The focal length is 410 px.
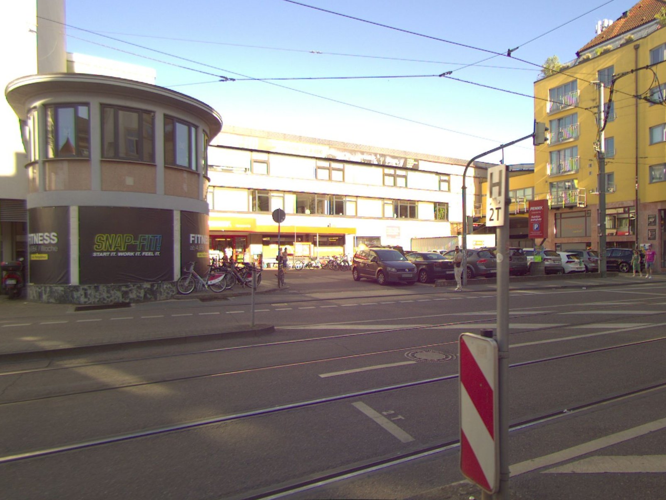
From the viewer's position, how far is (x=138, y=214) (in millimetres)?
13597

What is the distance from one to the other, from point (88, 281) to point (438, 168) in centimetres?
3659

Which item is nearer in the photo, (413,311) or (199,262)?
(413,311)

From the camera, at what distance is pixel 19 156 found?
16.1 meters

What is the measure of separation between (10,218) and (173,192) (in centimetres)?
943

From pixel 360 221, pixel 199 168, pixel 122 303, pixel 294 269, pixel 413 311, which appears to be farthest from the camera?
pixel 360 221

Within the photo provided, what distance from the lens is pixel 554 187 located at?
36.0 m

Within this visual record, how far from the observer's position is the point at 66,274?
13108mm

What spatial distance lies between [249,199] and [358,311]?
2590 centimetres

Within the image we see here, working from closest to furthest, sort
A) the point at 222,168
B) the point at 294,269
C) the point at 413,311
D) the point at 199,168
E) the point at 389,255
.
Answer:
the point at 413,311
the point at 199,168
the point at 389,255
the point at 294,269
the point at 222,168

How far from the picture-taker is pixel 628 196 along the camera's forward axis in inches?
1195

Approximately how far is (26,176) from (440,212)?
36.8 metres

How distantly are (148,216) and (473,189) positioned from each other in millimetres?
38357

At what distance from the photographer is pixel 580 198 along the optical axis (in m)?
33.6

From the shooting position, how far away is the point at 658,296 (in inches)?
481

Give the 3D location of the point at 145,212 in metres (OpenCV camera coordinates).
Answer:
(-6.07, -1.17, 13.69)

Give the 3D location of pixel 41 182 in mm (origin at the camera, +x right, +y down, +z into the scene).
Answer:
(-9079, -2013, 13335)

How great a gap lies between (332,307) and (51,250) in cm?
897

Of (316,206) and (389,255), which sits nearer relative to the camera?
(389,255)

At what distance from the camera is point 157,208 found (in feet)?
45.8

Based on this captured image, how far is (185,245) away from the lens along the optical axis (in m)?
14.9

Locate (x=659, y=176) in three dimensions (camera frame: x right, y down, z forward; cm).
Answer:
(2340, -510, 2817)

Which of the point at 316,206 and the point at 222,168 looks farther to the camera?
the point at 316,206
